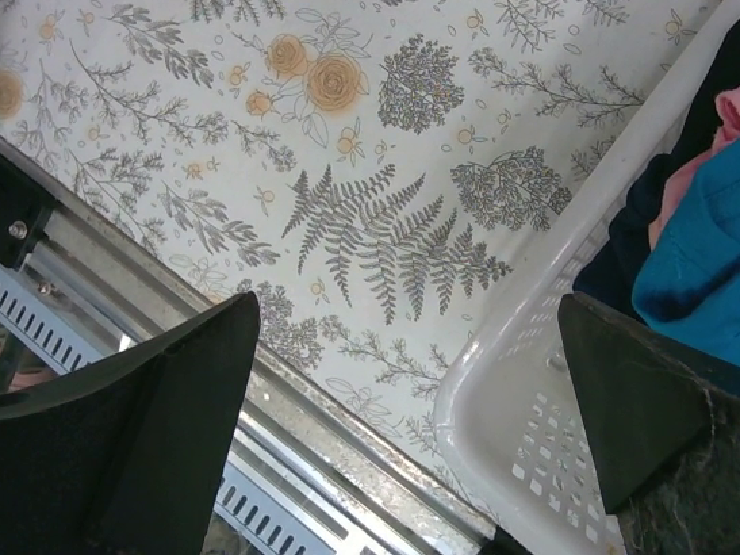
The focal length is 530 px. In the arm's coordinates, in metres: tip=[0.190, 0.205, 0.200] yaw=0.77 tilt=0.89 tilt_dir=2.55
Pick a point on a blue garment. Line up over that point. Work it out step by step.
Blue garment: at (739, 280)
Going straight down, the gripper lands at: (492, 261)
Offset right in the picture ≈ 0.101 m
Offset up in the picture ≈ 0.002 m
Picture right, in the arm's axes = (cos(yaw), sin(yaw)) = (cos(0.77), sin(0.77)) = (0.718, 0.696)
Picture up, in the arm's axes = (-sin(yaw), cos(yaw)) = (-0.696, 0.718)
Move = offset right × picture right + offset up × picture up = 0.101 × (0.718, 0.696) + 0.002 × (-0.696, 0.718) = (0.071, 0.072) m
Goal = tip + move = (0.190, 0.205) + (0.071, 0.072) = (0.261, 0.277) m
Length of the move = √(0.071² + 0.072²) = 0.101 m
Lined up before the move (within 0.02 m)? 0.101 ≥ 0.02, so no
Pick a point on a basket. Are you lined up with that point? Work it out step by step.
Basket: at (507, 420)
Going straight down, the gripper lands at: (492, 261)
Offset right in the picture ≈ 0.016 m
Offset up in the picture ≈ -0.077 m
Picture right, in the arm's axes = (cos(yaw), sin(yaw)) = (cos(0.77), sin(0.77)) = (0.718, 0.696)
Picture up, in the arm's axes = (-sin(yaw), cos(yaw)) = (-0.696, 0.718)
Move = offset right × picture right + offset up × picture up = 0.016 × (0.718, 0.696) + (-0.077) × (-0.696, 0.718) = (0.065, -0.044) m
Goal = tip + move = (0.190, 0.205) + (0.065, -0.044) = (0.255, 0.161) m
Length of the move = √(0.065² + (-0.044)²) = 0.078 m
Lined up (within 0.02 m)? 0.078 ≥ 0.02, so no
